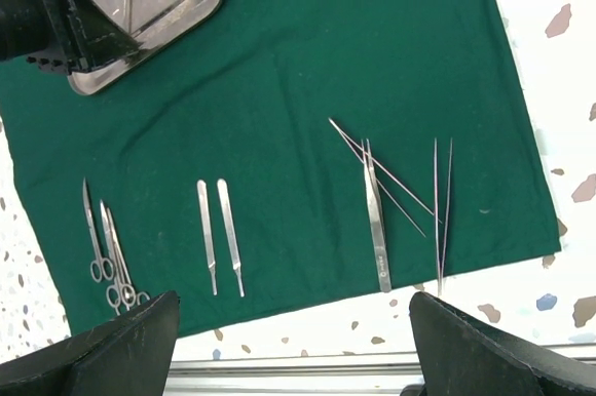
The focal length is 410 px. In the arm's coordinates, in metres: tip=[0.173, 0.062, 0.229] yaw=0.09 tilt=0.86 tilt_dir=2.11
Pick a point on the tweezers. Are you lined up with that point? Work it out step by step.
Tweezers: at (375, 212)
Going straight down, the gripper lands at: (412, 245)
Gap right in the image ~ -0.031 m
Gap up in the image ~ 0.028 m
Image right, in the arm's axes = (cos(yaw), sin(yaw)) = (cos(0.09), sin(0.09)) = (0.996, 0.090)
Image up, in the arm's axes = (-sin(yaw), cos(yaw)) = (-0.090, 0.996)
Move = gap right * image right + gap up * image up = -0.031 * (0.996, 0.090) + 0.028 * (-0.090, 0.996) = (-0.033, 0.025) m
Target = tip + move = (0.173, 0.062) + (-0.033, 0.025) = (0.140, 0.087) m
Distance to move = sqrt((-0.033)**2 + 0.025**2) = 0.041 m
Lined up (within 0.02 m)? 0.041 >= 0.02, so no
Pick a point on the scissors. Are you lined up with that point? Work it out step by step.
Scissors: at (101, 267)
Going straight down, the gripper lands at: (412, 245)
Gap right in the image ~ -0.392 m
Gap up in the image ~ -0.047 m
Image right, in the arm's axes = (cos(yaw), sin(yaw)) = (cos(0.09), sin(0.09)) = (0.996, 0.090)
Image up, in the arm's axes = (-sin(yaw), cos(yaw)) = (-0.090, 0.996)
Move = gap right * image right + gap up * image up = -0.392 * (0.996, 0.090) + (-0.047) * (-0.090, 0.996) = (-0.386, -0.082) m
Target = tip + move = (0.173, 0.062) + (-0.386, -0.082) = (-0.213, -0.020) m
Distance to move = sqrt((-0.386)**2 + (-0.082)**2) = 0.395 m
Lined up (within 0.02 m)? 0.395 >= 0.02, so no
